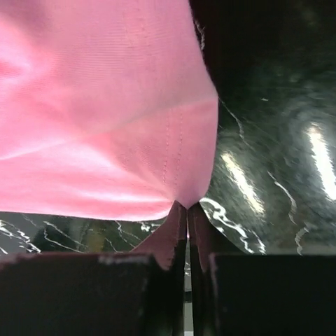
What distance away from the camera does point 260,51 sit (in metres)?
0.096

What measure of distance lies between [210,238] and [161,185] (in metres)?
0.061

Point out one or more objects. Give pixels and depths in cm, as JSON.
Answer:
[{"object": "pink t-shirt", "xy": [90, 105], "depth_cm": 12.3}]

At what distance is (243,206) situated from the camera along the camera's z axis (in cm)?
16.5

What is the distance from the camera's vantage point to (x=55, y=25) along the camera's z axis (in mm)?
103

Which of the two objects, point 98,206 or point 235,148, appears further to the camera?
point 98,206

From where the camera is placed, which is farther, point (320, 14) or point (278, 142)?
point (278, 142)

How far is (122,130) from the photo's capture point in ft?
0.429

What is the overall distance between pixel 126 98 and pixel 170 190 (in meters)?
0.053

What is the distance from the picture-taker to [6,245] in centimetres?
27.5

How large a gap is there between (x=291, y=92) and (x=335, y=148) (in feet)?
0.127

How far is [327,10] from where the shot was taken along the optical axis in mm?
82

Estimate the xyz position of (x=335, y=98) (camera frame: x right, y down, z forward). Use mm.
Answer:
(66, -27, 103)

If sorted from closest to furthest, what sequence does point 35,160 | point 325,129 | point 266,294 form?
point 266,294 → point 325,129 → point 35,160

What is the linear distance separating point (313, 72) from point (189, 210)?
0.077 metres

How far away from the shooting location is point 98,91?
4.65 inches

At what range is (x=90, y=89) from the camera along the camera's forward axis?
0.388 ft

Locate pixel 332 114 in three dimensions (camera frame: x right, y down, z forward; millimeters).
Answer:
(68, -22, 108)
